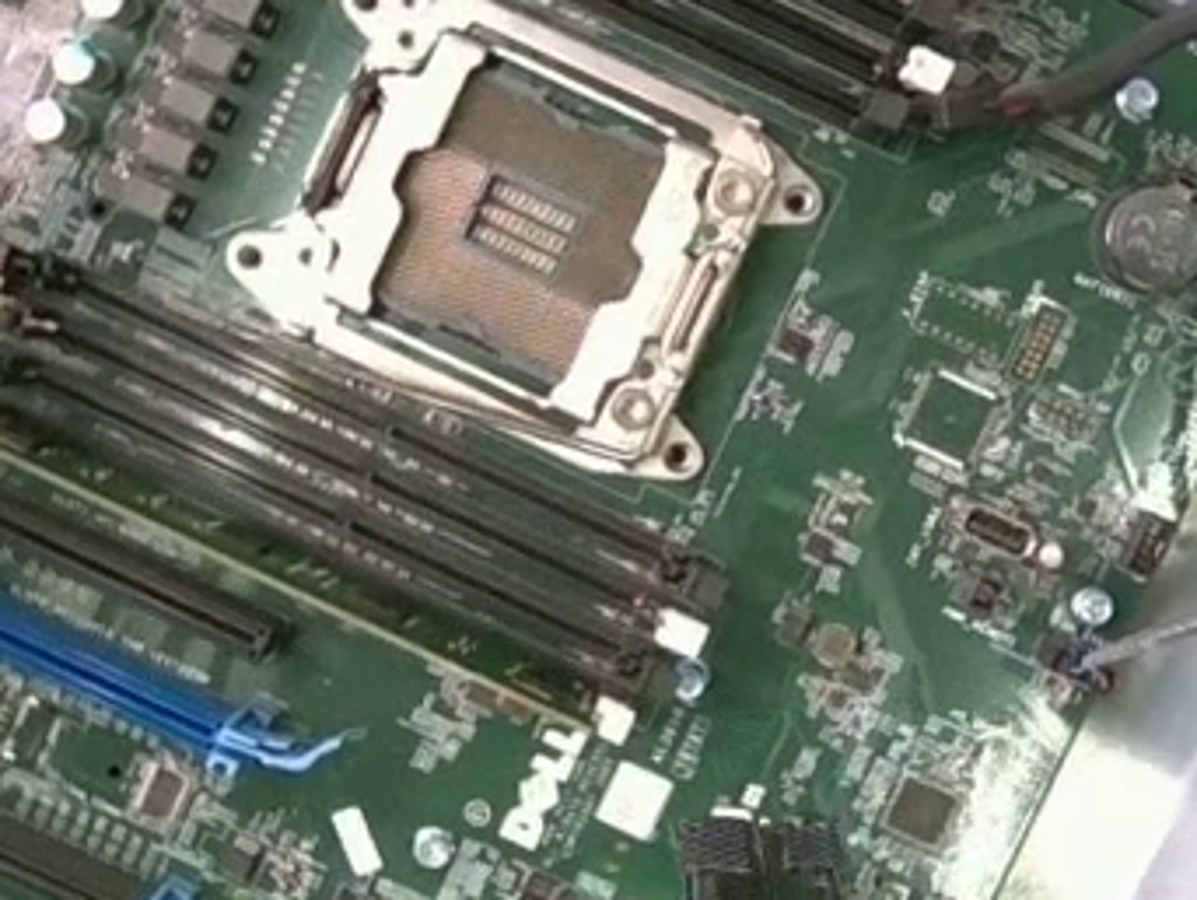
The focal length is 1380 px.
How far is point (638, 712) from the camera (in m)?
0.274
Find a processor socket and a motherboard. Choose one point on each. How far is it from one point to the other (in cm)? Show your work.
Processor socket: pixel (519, 232), depth ≈ 27.4 cm
Motherboard: pixel (379, 390), depth ≈ 27.6 cm
Gap across the image ≈ 4.2 cm
Depth gap = 27.6 − 27.4 = 0.2 cm
Straight-line distance = √(gap across the image² + depth gap²) = √(4.2² + 0.2²) = 4.2 cm
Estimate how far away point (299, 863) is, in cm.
28.1
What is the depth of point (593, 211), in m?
0.273
